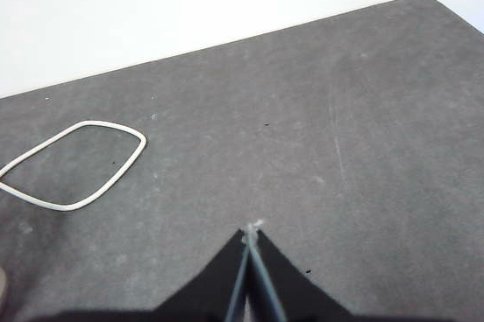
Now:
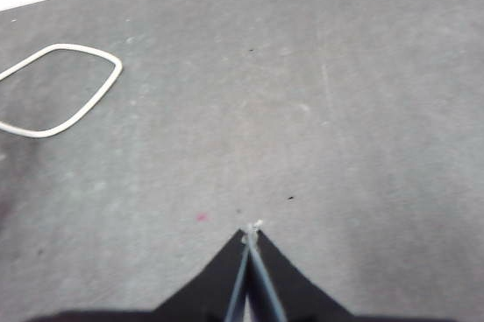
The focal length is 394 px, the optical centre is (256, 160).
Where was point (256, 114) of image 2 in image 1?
[272, 186]
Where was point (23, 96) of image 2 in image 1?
[52, 170]
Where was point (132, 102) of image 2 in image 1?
[155, 175]
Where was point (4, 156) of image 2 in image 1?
[31, 229]
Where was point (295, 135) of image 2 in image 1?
[311, 207]
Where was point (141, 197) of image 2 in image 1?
[161, 270]
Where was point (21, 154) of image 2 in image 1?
[48, 227]
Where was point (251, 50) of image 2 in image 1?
[266, 124]
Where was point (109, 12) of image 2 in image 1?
[135, 91]
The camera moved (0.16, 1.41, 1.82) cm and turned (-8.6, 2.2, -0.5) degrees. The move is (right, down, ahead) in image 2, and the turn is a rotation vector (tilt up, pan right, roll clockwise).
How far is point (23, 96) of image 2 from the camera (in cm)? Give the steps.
Match in image 1: (52, 170)
Lens distortion: small
Without the rotation = (52, 170) rotated by (8.6, -2.2, 0.5) degrees = (31, 108)
Disparity in y = 108 - 96 = 12 px
Pixels from centre = 108 - 160 = -52 px
Depth = (focal length * move down - pixels from centre * move ahead) / disparity = (394 * 1.41 - (-52) * 1.82) / 12 = (555.54 - (-94.64)) / 12 = 650.18 / 12 = 54.2 cm
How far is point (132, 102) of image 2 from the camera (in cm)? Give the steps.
Match in image 1: (155, 175)
Lens distortion: small
Without the rotation = (155, 175) rotated by (8.6, -2.2, 0.5) degrees = (138, 115)
Disparity in y = 115 - 102 = 13 px
Pixels from centre = 115 - 160 = -45 px
Depth = (focal length * move down - pixels from centre * move ahead) / disparity = (394 * 1.41 - (-45) * 1.82) / 13 = (555.54 - (-81.9)) / 13 = 637.44 / 13 = 49.0 cm
